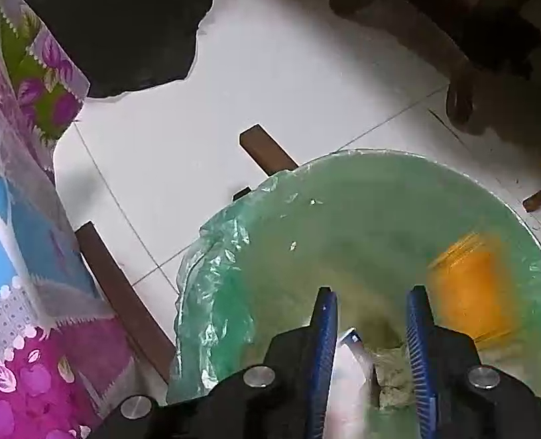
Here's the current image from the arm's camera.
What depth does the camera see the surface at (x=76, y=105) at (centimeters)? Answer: approximately 48.2 cm
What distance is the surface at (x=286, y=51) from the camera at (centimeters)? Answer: approximately 101.9 cm
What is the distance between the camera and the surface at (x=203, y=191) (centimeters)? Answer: approximately 80.2 cm
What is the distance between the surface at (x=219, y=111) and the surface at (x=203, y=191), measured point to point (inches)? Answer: approximately 8.2 in
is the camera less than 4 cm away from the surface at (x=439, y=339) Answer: no
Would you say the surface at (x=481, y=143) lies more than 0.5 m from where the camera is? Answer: yes
